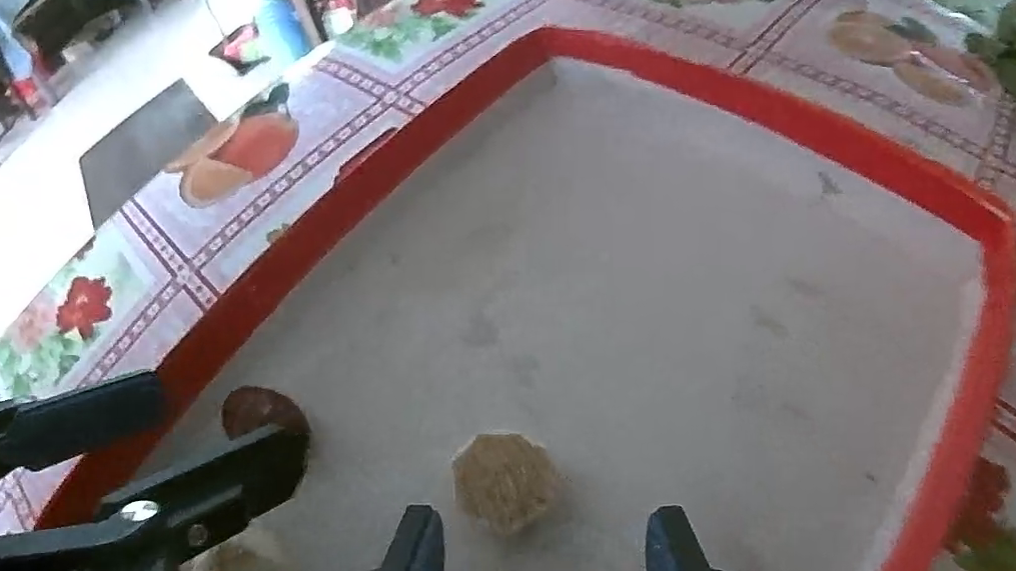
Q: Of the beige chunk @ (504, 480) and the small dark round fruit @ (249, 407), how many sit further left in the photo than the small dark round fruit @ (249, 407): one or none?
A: None
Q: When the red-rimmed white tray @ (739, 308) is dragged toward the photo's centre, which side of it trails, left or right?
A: Right
